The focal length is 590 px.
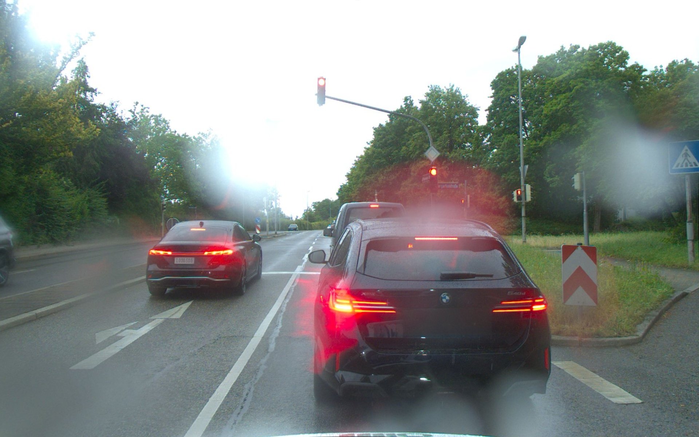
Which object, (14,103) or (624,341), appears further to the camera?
(14,103)

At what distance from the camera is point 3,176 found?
25.3m

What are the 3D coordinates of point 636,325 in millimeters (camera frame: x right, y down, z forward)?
(3662, 1368, 7649)

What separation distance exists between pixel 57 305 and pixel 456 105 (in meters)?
54.6

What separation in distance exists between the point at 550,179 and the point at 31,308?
40.1m

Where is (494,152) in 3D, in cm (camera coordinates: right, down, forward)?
(1165, -495, 4899)

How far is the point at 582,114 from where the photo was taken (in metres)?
41.8

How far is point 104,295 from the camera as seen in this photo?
11358mm

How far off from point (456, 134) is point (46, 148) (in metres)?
39.3

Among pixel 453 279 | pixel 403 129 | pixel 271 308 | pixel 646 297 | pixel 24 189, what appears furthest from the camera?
pixel 403 129

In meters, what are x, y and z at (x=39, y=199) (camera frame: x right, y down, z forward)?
(-15.93, -0.77, 29.68)

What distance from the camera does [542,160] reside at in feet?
170

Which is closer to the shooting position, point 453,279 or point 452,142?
point 453,279

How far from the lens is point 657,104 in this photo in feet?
62.0

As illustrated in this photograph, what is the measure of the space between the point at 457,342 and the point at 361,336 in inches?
26.4

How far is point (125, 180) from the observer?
132ft

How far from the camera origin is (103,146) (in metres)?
37.0

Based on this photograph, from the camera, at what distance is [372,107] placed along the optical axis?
19.9m

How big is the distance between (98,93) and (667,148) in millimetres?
33970

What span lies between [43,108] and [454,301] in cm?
2679

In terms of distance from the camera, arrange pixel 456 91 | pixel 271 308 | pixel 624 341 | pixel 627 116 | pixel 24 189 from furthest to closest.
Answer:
pixel 456 91, pixel 24 189, pixel 627 116, pixel 271 308, pixel 624 341

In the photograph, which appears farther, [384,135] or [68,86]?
[384,135]

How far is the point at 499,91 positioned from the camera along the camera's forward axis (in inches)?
2034
